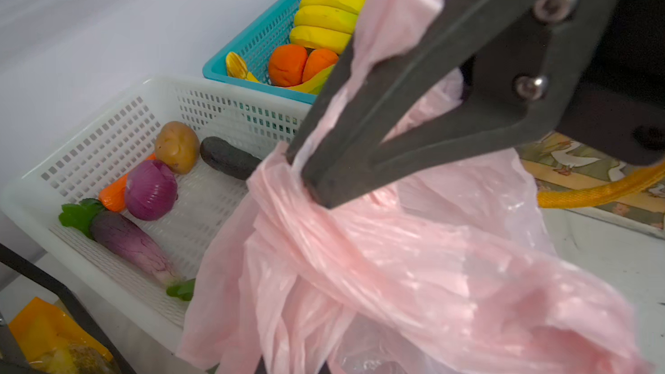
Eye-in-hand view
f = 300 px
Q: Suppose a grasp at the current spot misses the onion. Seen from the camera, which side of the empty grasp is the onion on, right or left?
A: Left
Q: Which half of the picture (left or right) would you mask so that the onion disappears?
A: Left
